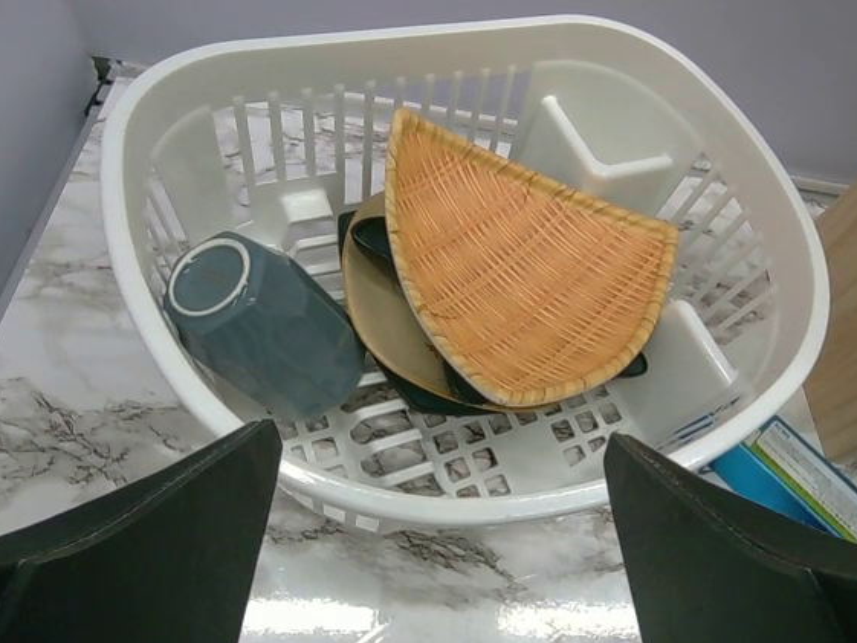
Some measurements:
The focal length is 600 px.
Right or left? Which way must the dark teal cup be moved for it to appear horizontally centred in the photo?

right

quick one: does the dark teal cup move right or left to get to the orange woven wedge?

right

